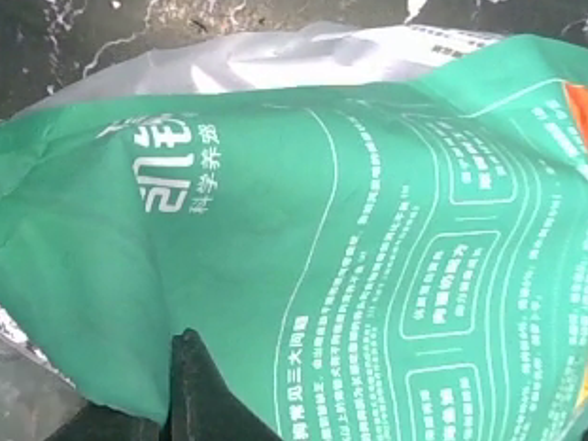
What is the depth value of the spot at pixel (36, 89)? 41.1 cm
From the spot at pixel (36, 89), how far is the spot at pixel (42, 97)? 0.5 cm
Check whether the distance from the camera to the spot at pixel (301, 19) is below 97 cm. yes
